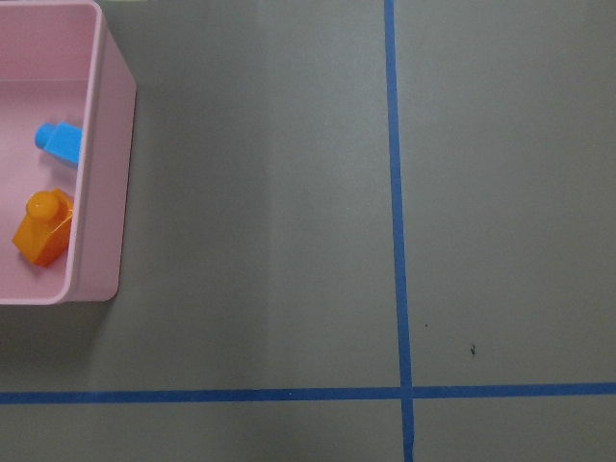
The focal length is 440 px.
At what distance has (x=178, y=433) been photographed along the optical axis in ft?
1.240

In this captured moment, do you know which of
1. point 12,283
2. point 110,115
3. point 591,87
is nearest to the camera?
point 110,115

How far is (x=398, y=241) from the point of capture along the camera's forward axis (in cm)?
41.5

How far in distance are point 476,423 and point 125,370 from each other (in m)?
0.307

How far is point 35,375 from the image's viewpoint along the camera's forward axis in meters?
0.388

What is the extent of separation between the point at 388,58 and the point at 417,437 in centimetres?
36.2

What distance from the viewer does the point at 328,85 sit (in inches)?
17.75

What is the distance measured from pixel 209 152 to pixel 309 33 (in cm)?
16.5

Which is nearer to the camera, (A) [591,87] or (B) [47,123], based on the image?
(B) [47,123]

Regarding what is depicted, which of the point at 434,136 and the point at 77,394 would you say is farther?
the point at 434,136

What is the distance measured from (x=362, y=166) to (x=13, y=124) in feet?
1.142

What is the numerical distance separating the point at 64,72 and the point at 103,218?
0.588 feet

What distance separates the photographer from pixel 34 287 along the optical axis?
1.327 feet

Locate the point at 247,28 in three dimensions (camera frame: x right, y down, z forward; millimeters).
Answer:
(-64, -211, 466)

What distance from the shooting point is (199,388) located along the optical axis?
1.267 feet

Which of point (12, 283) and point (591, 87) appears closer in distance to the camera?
point (12, 283)

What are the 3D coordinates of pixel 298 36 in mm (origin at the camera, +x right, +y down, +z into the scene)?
(-11, -202, 463)

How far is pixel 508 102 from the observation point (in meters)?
0.447

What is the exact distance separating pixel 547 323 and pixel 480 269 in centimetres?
7.4

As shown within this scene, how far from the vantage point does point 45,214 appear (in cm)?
36.0

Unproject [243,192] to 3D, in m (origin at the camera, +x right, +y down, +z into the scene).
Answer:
(-0.063, -0.035, 0.426)

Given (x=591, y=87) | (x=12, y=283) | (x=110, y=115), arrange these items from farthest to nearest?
(x=591, y=87) → (x=12, y=283) → (x=110, y=115)

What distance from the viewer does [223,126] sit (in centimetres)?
44.1
